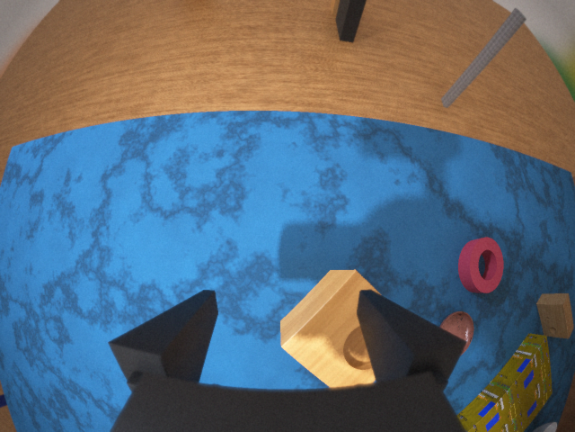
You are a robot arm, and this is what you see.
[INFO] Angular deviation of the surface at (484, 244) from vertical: 89°
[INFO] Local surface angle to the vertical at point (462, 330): 88°
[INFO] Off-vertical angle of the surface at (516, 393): 90°
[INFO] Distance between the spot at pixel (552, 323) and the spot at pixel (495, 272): 17.3 centimeters
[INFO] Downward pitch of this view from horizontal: 77°
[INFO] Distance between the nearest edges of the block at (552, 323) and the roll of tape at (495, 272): 12.7 centimeters
